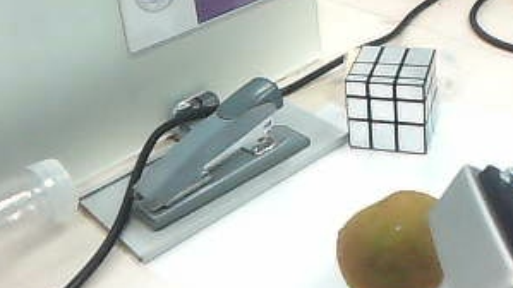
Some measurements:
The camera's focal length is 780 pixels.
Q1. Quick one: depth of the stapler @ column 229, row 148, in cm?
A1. The distance between the lens and the stapler @ column 229, row 148 is 53.2 cm.

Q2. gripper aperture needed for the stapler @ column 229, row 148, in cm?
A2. The width across the stapler @ column 229, row 148 works out to 5.1 cm.

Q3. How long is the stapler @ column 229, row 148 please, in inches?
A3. In the real world, the longest dimension of the stapler @ column 229, row 148 is about 4.3 in.

